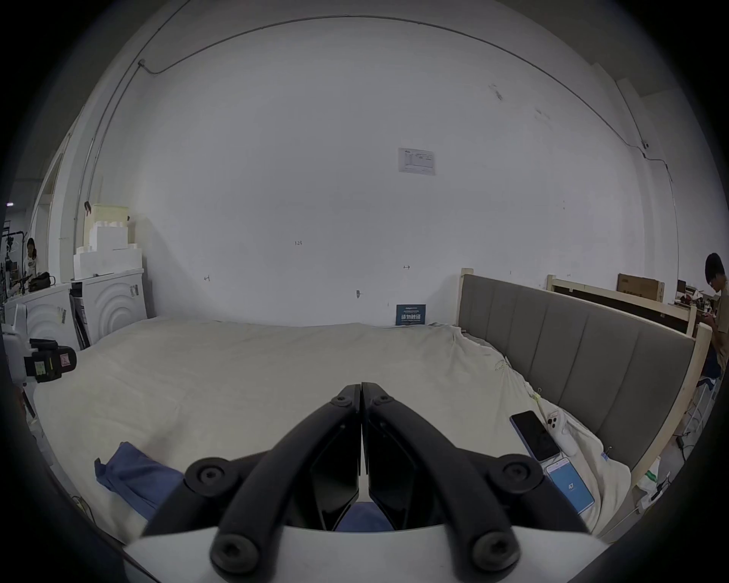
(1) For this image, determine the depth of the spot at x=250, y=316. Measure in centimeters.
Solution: around 121 cm
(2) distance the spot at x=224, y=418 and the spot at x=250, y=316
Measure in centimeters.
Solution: around 89 cm
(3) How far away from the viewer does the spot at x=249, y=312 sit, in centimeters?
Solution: around 120 cm
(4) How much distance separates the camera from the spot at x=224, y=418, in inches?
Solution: around 16 in
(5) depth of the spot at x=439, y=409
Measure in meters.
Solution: around 0.49 m
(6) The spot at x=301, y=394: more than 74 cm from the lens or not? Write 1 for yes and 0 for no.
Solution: 0
